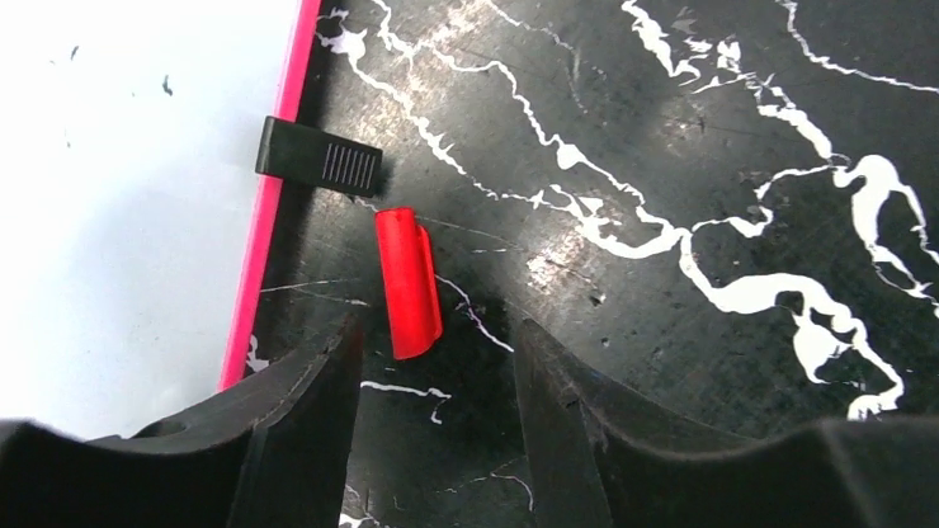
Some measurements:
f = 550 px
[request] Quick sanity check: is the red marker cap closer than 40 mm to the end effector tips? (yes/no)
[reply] yes
